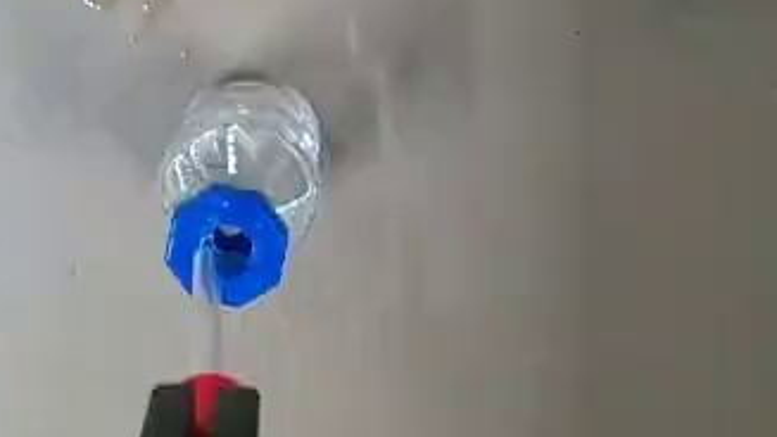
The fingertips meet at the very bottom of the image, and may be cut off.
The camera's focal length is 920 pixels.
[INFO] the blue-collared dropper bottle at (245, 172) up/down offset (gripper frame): Up: 2 cm.
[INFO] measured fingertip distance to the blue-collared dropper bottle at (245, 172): 13 cm.
